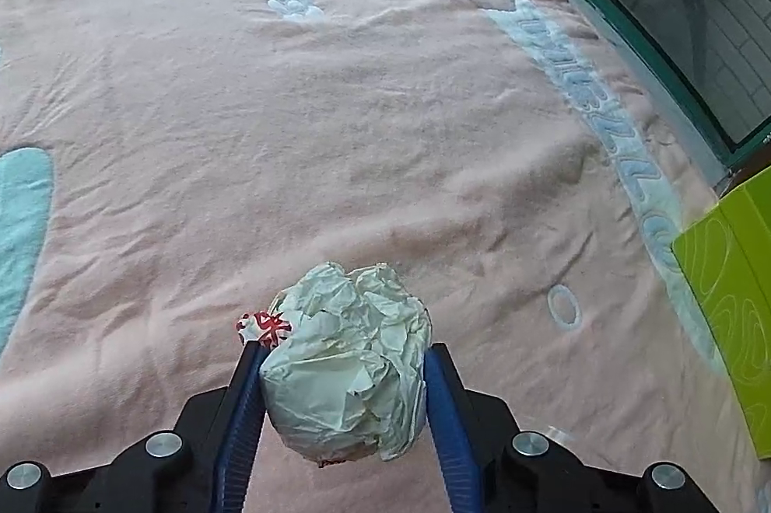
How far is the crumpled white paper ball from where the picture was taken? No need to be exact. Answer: 11 centimetres or so.
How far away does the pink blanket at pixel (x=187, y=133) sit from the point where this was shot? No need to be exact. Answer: 24 centimetres from the camera.
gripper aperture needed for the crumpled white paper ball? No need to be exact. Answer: Roughly 4 centimetres.
